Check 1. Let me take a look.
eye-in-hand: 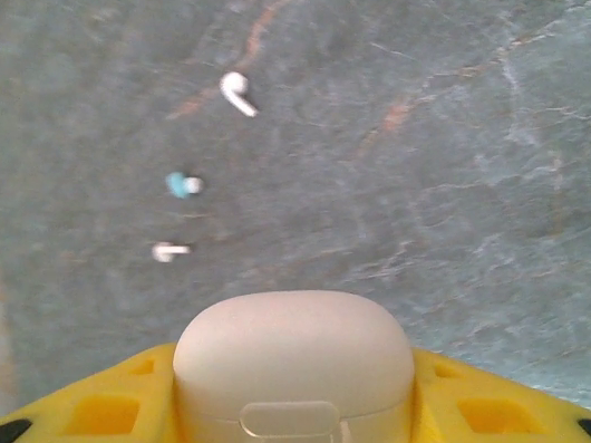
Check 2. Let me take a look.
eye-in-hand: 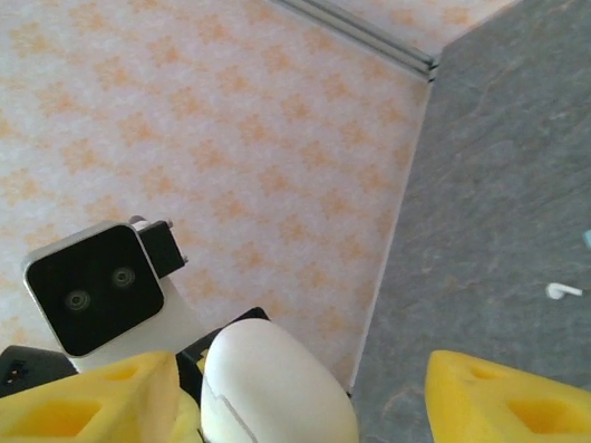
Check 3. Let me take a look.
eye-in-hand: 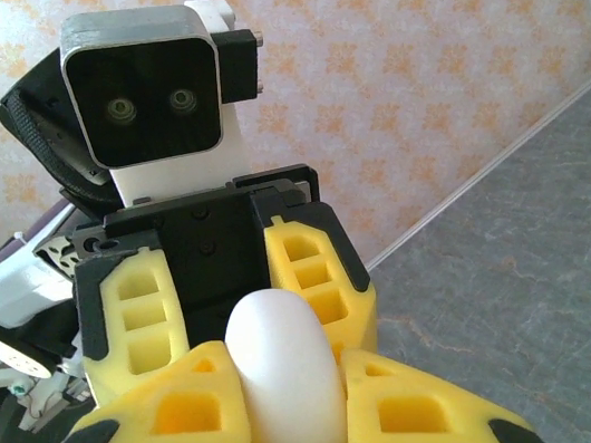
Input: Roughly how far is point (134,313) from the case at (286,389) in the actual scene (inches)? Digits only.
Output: 2.5
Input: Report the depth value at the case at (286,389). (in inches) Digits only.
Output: 2.9
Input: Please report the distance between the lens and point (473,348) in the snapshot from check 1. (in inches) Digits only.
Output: 9.4
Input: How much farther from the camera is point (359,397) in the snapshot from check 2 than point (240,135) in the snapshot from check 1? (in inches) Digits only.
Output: 15.7
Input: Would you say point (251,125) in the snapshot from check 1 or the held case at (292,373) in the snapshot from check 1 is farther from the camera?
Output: point (251,125) in the snapshot from check 1
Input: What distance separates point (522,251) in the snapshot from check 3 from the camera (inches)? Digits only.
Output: 21.9
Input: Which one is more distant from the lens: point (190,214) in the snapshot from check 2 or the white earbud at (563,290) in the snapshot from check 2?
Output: point (190,214) in the snapshot from check 2
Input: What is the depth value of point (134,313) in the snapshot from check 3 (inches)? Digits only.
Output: 4.8
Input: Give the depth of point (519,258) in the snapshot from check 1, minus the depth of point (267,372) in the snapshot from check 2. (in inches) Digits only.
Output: 4.7
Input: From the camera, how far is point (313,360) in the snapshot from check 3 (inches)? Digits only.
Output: 3.1
